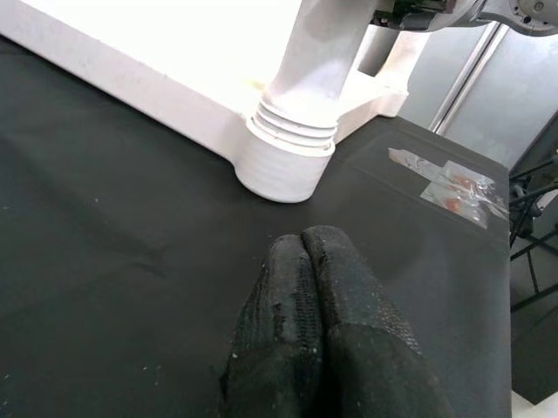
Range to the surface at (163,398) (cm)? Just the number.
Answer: 11.9
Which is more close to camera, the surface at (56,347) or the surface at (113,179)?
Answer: surface at (56,347)
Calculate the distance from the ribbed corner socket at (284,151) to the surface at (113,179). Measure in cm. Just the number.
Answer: 10.6
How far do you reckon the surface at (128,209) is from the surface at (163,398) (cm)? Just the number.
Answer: 11.1
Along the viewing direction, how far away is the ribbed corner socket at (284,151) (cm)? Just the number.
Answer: 23.3
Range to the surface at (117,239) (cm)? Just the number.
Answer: 17.4
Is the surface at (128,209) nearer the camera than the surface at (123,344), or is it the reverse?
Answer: surface at (123,344)
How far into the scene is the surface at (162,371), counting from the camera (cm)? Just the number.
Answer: 12.7
